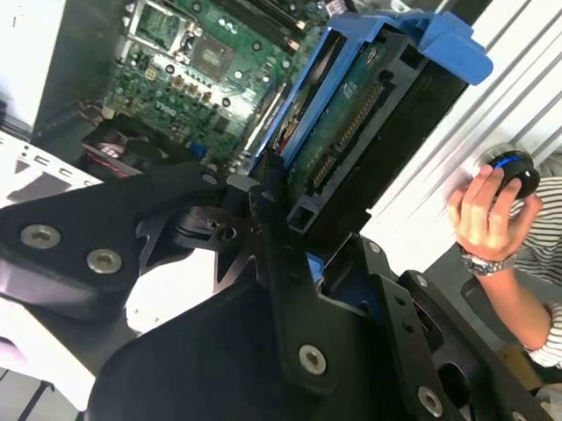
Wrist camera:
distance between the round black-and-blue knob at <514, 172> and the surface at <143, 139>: 449 mm
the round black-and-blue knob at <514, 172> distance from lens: 437 mm
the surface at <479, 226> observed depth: 461 mm
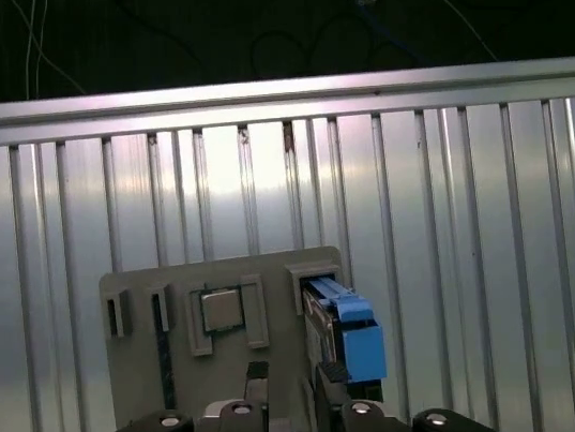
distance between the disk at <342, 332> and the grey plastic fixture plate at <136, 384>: 223 mm
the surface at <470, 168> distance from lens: 396 mm
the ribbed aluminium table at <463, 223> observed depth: 392 mm
